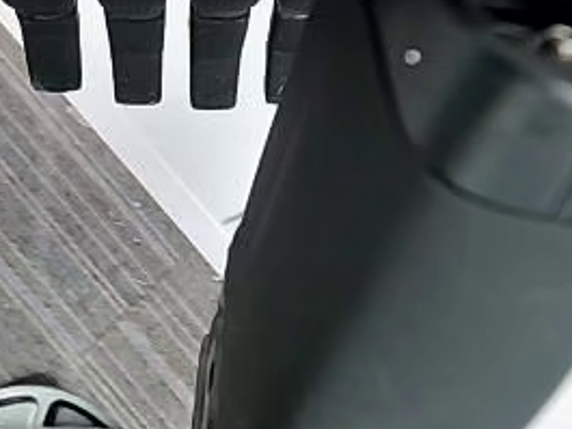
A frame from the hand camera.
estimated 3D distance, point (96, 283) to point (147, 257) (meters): 0.059
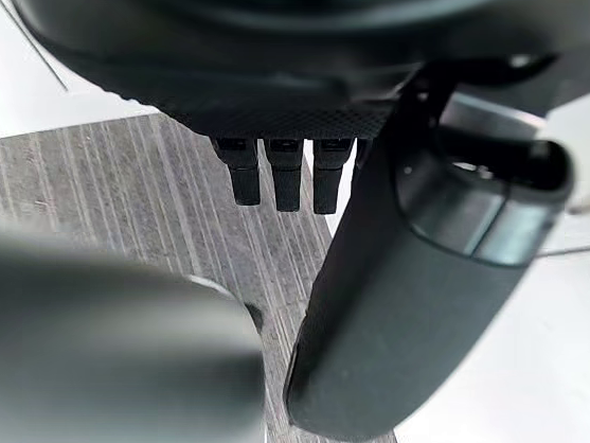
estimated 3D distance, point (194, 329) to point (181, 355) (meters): 0.036
